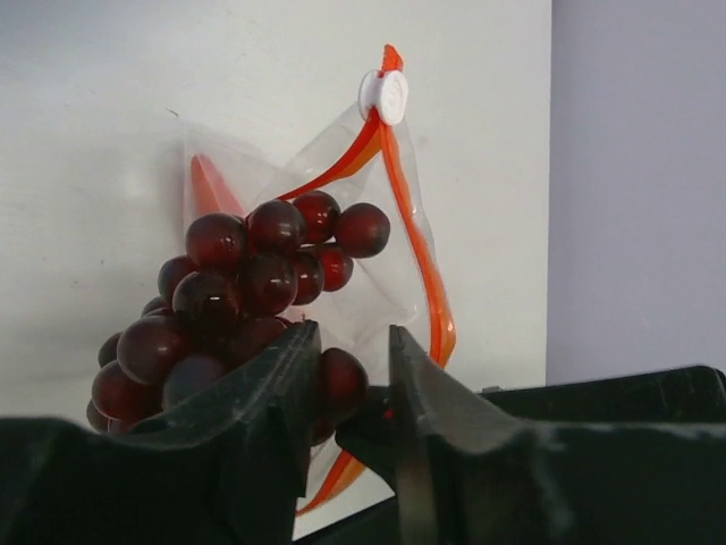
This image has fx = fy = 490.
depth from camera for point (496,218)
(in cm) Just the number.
61.7

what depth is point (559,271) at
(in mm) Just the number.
748

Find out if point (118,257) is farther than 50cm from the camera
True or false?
False.

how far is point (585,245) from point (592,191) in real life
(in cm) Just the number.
8.1

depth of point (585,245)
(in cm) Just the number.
72.7

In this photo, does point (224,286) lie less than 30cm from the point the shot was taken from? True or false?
True.

